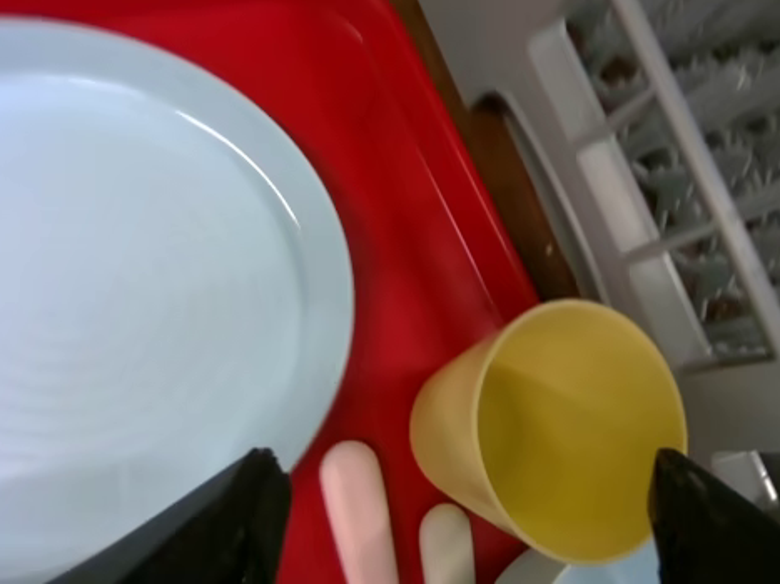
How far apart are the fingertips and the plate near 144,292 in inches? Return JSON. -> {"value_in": 5.9}
